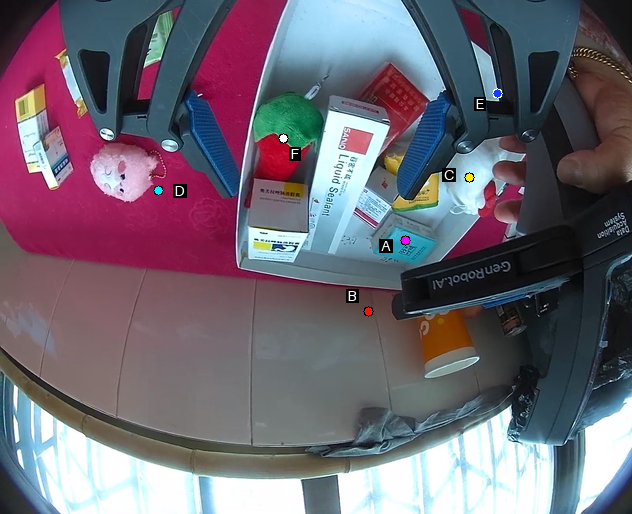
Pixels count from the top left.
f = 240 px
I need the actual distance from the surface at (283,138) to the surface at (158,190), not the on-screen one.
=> 177 mm
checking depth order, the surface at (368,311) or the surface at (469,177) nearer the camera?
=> the surface at (469,177)
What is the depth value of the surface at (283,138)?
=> 153 mm
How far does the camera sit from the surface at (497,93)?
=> 156 mm
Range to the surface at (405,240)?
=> 277 mm
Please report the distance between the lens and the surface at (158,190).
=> 229 mm
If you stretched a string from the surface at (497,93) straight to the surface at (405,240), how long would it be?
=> 207 mm
